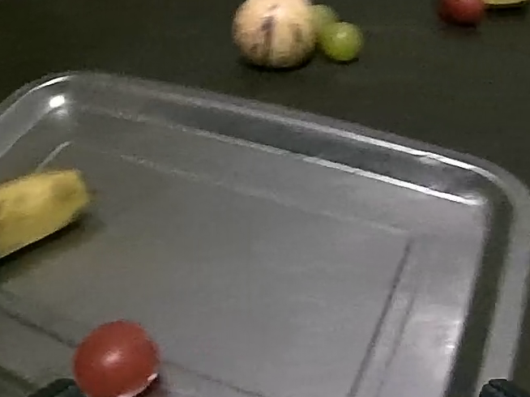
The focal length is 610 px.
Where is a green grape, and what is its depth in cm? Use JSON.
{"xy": [340, 39], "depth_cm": 40.8}
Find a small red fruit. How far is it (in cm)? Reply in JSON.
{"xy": [461, 4], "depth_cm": 44.7}
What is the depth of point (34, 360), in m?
0.257
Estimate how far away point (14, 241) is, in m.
0.285
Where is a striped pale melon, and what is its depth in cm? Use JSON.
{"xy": [272, 28], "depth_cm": 38.2}
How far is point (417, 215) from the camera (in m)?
0.317
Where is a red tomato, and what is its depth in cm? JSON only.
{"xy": [114, 360], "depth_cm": 23.3}
